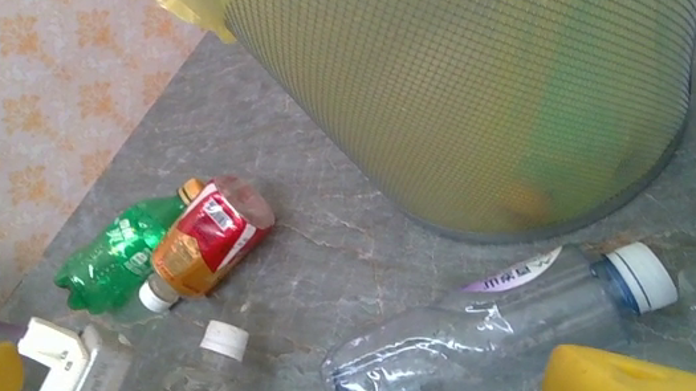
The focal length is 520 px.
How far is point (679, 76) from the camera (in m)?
0.26
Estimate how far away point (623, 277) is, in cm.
24.8
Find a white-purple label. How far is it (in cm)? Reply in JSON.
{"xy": [509, 279], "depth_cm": 26.7}
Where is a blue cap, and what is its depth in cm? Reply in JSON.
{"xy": [644, 279], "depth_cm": 24.4}
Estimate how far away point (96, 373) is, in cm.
28.1
